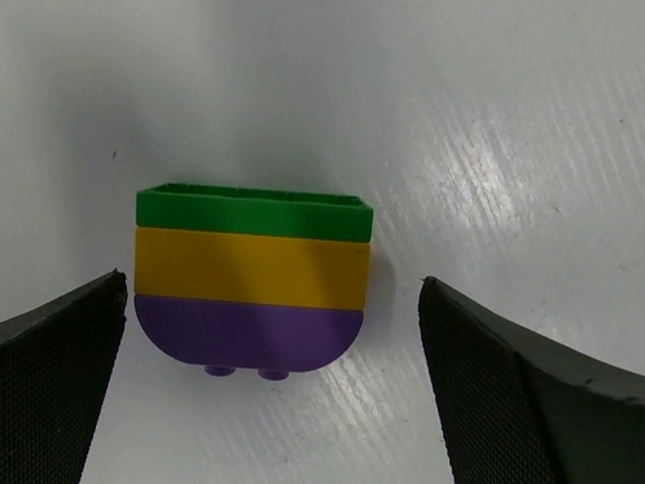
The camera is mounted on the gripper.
Operator: Depth of the stacked lego block at (x=254, y=275) from the viewer?
A: 17.2 in
B: 9.6 in
C: 5.4 in
Robot: C
Operator: I want the depth gap: how far behind point (x=486, y=467) is point (x=140, y=5)?
A: 0.9 in
B: 2.0 in
C: 1.3 in
Robot: B
Operator: What depth would a depth sensor at the camera report for point (x=564, y=144)?
A: 6.6 in
B: 3.6 in
Robot: A
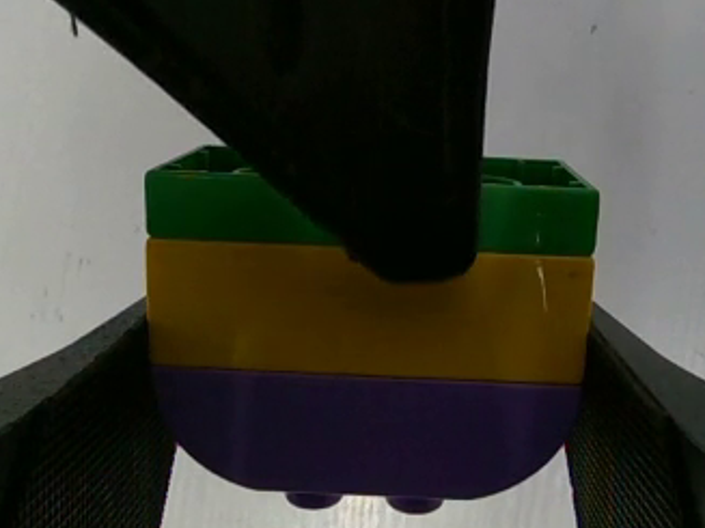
Operator: Depth of point (x=451, y=173) from the viewer?
A: 3.9 in
B: 2.6 in
C: 5.8 in
Robot: A
Operator: I want the depth gap: how far behind point (x=264, y=350) is point (x=44, y=177)?
A: 3.3 in
B: 8.3 in
C: 5.2 in
Robot: B
Operator: What depth would a depth sensor at the camera report for point (x=669, y=147)?
A: 11.5 in
B: 5.8 in
Robot: A
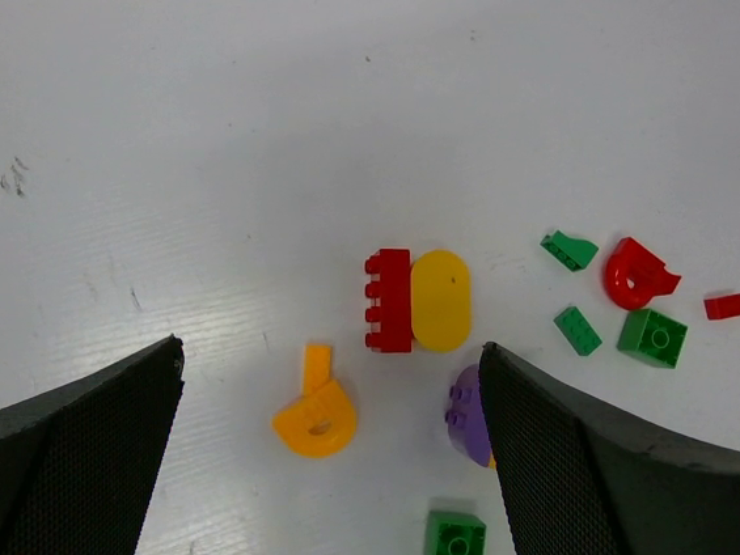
Operator: Depth of point (x=580, y=420) from the viewer?
A: 1.6 in
B: 3.5 in
C: 7.6 in
Robot: B
Operator: I want the depth gap: how far behind point (x=39, y=282) is point (x=487, y=228)?
A: 0.5 in
B: 0.9 in
C: 1.4 in
D: 2.2 in
Robot: D
Operator: What depth would a depth sensor at the camera report for the table at (x=194, y=128)?
A: 20.0 in
B: 13.2 in
Robot: B
